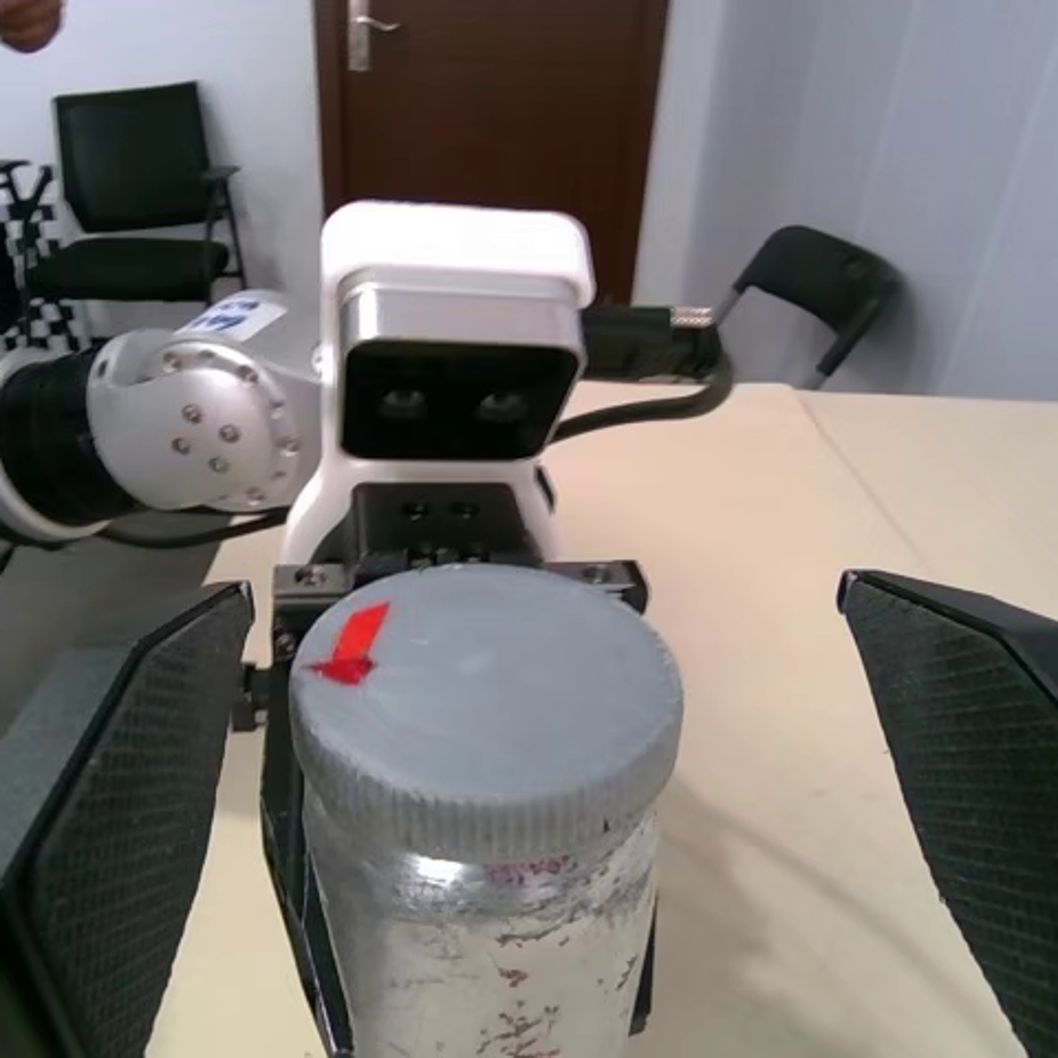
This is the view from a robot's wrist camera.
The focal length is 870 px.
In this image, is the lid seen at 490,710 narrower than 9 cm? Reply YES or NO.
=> YES
